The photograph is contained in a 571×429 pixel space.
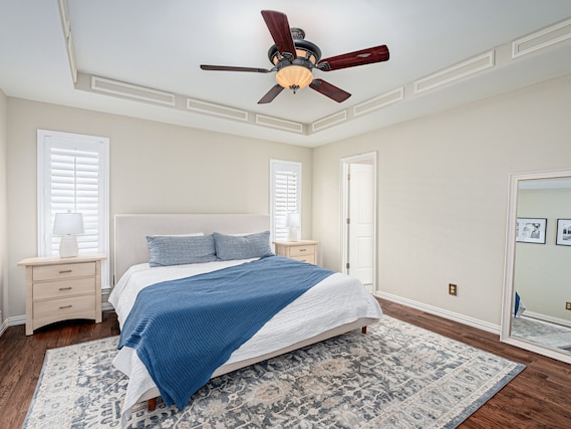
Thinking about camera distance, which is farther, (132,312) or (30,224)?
(30,224)

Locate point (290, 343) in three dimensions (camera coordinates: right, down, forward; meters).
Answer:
(0.04, 1.03, 2.41)

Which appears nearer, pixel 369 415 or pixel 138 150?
pixel 369 415

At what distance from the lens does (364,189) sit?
5229 millimetres

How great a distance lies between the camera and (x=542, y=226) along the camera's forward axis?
2797 millimetres

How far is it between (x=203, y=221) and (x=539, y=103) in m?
4.07

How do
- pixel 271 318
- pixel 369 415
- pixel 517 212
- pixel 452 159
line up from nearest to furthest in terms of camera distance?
pixel 369 415
pixel 271 318
pixel 517 212
pixel 452 159

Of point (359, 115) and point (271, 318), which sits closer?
point (271, 318)

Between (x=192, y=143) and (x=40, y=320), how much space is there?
2.75m

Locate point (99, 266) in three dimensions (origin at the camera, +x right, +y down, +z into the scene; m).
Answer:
(-2.07, 0.58, 3.39)

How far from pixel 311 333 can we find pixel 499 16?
286cm

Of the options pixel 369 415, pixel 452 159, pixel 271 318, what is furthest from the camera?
pixel 452 159

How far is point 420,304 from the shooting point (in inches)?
153

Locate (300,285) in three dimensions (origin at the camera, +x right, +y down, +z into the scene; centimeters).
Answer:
(14, 65, 271)

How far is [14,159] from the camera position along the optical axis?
10.9 ft

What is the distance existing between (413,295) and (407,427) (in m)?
2.40

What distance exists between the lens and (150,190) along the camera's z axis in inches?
161

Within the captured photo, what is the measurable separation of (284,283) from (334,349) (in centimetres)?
77

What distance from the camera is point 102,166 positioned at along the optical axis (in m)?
3.76

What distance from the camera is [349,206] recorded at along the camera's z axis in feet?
16.8

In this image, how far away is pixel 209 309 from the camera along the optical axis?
216cm

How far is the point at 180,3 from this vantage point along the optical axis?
2.13 metres

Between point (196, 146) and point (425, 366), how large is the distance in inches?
154
